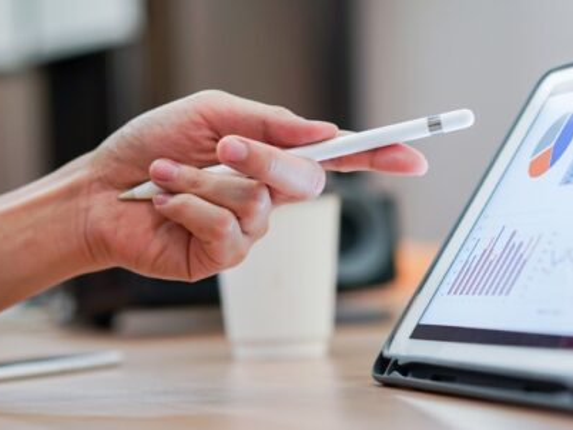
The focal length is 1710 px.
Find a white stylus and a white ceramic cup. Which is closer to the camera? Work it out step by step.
White stylus: at (348, 144), depth ≈ 86.0 cm
White ceramic cup: at (285, 285), depth ≈ 106.9 cm
Compare the depths: 86.0 < 106.9
Closer: white stylus
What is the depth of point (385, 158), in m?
0.894
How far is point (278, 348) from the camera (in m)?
1.053
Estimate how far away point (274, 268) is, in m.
1.067
